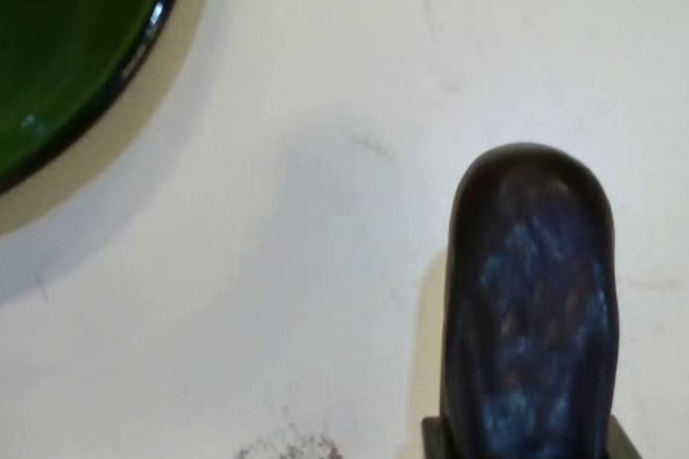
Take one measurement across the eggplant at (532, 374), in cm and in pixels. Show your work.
Physical span ≈ 3.1 cm
Edge pixels: (441, 370), (613, 378)
Apparent span = √((613 - 441)² + (378 - 370)²) = 172 px
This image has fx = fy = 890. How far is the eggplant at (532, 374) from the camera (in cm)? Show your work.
Distance = focal length · physical span / apparent span = 890 · 3.1 / 172 = 16.0 cm
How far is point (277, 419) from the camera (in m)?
0.288
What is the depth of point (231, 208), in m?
0.292
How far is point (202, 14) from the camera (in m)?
0.295
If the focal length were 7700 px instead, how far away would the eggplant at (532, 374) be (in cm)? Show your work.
Distance = focal length · physical span / apparent span = 7700 · 3.1 / 172 = 138.8 cm
